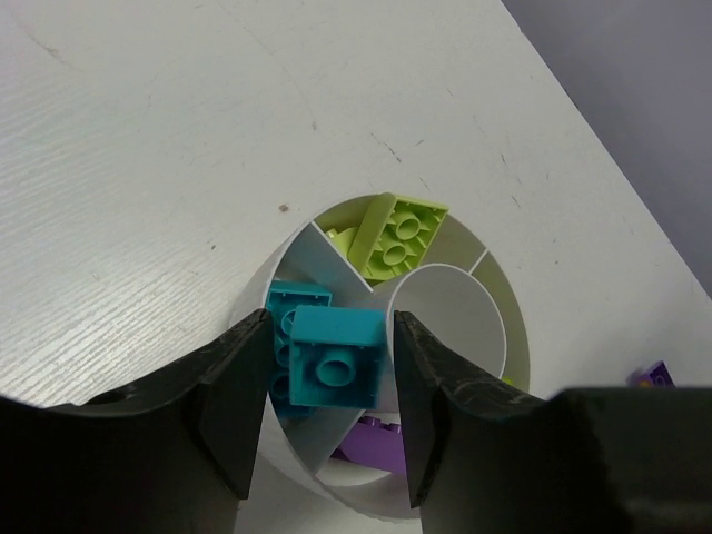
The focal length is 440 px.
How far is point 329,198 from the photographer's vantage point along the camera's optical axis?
0.314m

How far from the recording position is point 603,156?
0.499m

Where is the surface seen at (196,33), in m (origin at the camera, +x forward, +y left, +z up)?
(0.300, 0.105, 0.164)

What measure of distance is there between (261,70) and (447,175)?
0.564 ft

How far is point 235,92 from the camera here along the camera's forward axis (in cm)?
30.2

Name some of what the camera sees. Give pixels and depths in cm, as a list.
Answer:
- cyan brick (335, 358): 15.3 cm

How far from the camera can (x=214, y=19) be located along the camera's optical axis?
0.310 metres

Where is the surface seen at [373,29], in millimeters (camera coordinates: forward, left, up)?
(382, -23, 213)

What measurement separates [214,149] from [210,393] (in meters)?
0.233

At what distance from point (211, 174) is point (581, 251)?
35.5 cm

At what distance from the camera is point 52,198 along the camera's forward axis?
233 mm

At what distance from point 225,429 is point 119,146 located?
0.224m

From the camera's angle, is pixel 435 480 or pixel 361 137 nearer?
pixel 435 480

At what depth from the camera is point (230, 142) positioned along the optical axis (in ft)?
0.950

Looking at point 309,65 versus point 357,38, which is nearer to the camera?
point 309,65

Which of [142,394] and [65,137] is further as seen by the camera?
[65,137]

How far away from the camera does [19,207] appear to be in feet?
0.739

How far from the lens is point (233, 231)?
0.274m
